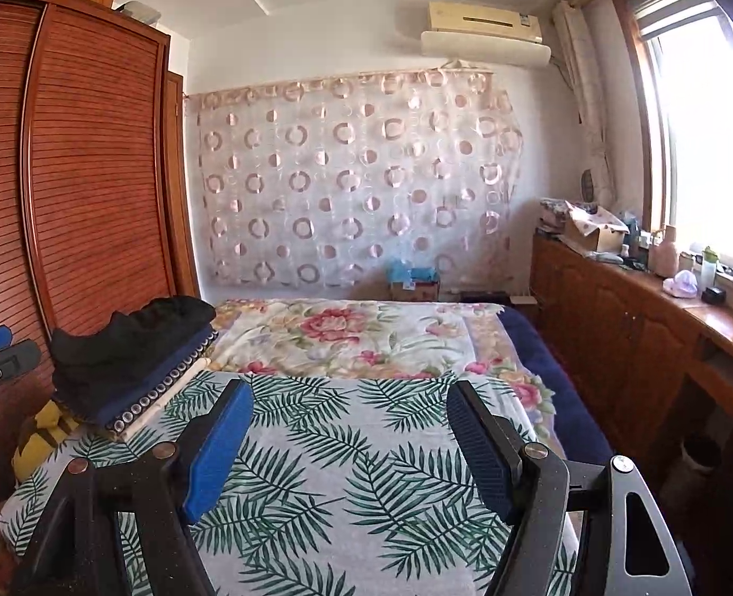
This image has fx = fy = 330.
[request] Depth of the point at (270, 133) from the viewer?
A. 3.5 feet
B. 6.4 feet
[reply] B.
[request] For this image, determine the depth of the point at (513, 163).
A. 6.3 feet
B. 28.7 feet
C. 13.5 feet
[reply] A.
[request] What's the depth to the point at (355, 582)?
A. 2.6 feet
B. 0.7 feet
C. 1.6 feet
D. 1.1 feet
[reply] B.
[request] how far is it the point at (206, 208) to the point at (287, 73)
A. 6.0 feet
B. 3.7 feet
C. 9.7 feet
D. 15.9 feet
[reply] B.
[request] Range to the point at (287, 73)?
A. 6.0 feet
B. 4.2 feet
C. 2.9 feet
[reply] A.
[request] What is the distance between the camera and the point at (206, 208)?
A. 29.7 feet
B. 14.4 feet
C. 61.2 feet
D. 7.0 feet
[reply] D.
